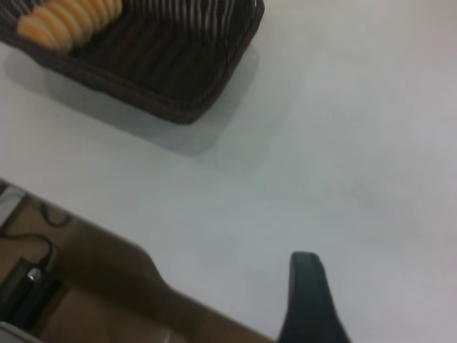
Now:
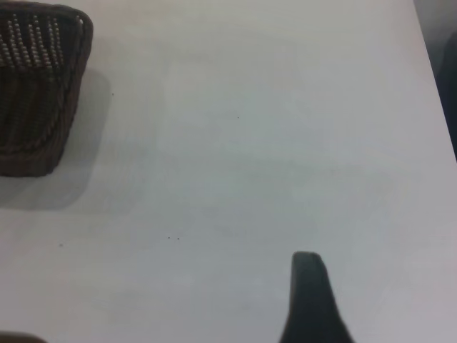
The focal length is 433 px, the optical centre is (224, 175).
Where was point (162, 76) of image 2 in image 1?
[307, 65]
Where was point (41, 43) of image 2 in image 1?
[215, 11]
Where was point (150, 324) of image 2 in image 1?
[233, 275]
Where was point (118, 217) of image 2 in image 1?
[232, 179]
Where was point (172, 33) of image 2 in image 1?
[329, 25]
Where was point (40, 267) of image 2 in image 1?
[163, 199]
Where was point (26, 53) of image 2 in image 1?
[199, 17]
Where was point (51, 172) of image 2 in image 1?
[190, 124]
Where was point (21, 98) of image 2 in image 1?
[184, 54]
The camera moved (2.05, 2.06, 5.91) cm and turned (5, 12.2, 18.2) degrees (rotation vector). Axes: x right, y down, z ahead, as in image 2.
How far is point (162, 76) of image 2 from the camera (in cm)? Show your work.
Match in image 1: (307, 65)
Lens distortion: small
With the camera's turn undone = (307, 65) rotated by (-5, -12.2, -18.2) degrees = (183, 99)
Parallax in y = 99 - 76 = 23 px
Pixels from centre = 99 - 175 = -76 px
Depth = (focal length × move down - pixels from centre × move ahead) / parallax = (433 × 2.06 - (-76) × 5.91) / 23 = (891.98 - (-449.16)) / 23 = 1341.14 / 23 = 58.3 cm
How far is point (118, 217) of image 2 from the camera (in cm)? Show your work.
Match in image 1: (232, 179)
Lens distortion: small
With the camera's turn undone = (232, 179) rotated by (-5, -12.2, -18.2) degrees = (147, 229)
Parallax in x = 147 - 118 = 29 px
Pixels from centre = 147 - 224 = -77 px
Depth = (focal length × move right - pixels from centre × move ahead) / parallax = (433 × 2.05 - (-77) × 5.91) / 29 = (887.65 - (-455.07)) / 29 = 1342.72 / 29 = 46.3 cm
